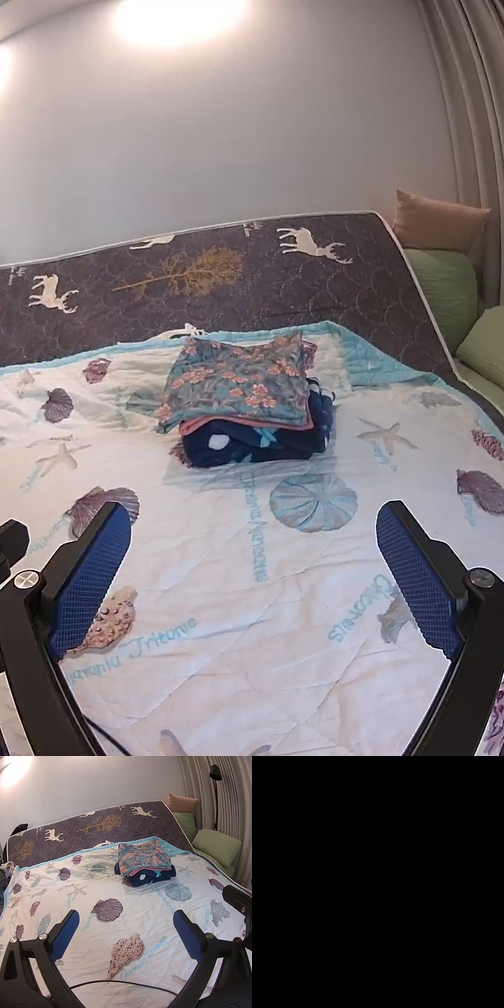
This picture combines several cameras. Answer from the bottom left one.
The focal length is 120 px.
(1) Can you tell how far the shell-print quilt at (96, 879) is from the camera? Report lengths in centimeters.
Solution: 60.3 centimeters
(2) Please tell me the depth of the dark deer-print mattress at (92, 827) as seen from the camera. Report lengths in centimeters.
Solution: 100.4 centimeters
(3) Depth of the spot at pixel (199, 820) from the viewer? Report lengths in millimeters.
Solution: 1156 millimeters
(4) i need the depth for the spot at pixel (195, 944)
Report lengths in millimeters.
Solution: 68 millimeters
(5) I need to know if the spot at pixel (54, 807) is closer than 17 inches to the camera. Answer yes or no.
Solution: No
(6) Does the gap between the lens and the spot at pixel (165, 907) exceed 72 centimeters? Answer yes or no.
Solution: No
